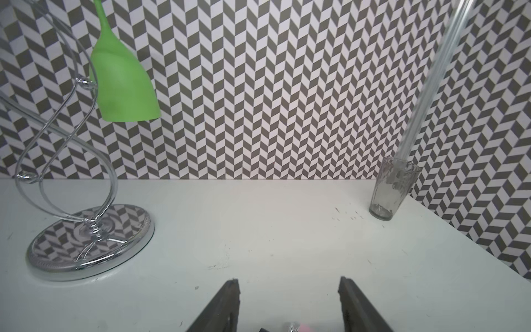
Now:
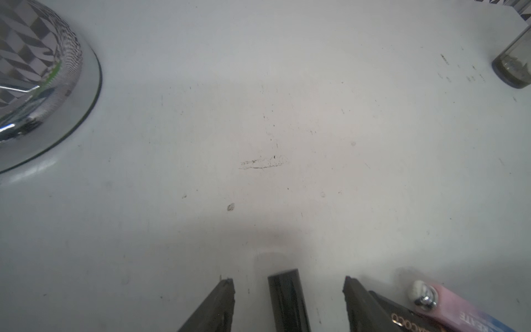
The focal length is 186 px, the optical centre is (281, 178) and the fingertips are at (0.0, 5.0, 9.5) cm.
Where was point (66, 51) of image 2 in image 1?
[144, 225]
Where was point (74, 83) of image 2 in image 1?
[142, 237]
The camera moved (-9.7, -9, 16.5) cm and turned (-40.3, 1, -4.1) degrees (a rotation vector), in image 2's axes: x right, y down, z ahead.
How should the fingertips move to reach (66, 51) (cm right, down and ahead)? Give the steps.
In image 1: (144, 225)
Lens distortion: small, but non-square pixels can throw off triangulation
Depth ≈ 14.7 cm
Right of the camera ≈ -17.0 cm
Down from the camera ≈ -9.4 cm
From the fingertips = (right, down, depth) - fingertips = (-17.0, -9.4, 14.7) - (0.0, 5.0, 9.5) = (-17.0, -14.4, 5.2) cm
Between the fingers? no
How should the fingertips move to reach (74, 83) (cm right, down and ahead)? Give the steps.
In image 1: (142, 237)
Lens distortion: small, but non-square pixels can throw off triangulation
Depth ≈ 14.0 cm
Right of the camera ≈ -15.6 cm
Down from the camera ≈ -6.7 cm
From the fingertips = (right, down, depth) - fingertips = (-15.6, -6.7, 14.0) - (0.0, 5.0, 9.5) = (-15.6, -11.7, 4.5) cm
Between the fingers? no
